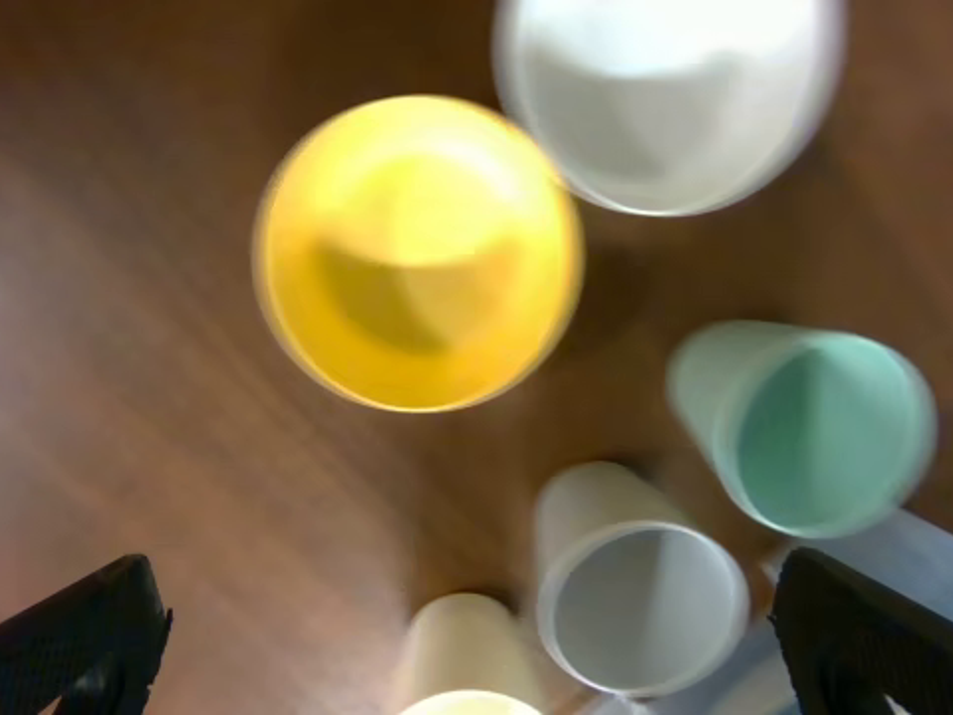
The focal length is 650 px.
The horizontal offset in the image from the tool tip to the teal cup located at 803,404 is 13 cm right.
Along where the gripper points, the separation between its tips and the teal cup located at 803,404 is 16 cm.
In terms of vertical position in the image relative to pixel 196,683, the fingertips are further up.
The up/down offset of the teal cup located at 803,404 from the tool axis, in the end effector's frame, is 6 cm down.
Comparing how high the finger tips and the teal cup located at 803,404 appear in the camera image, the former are lower.
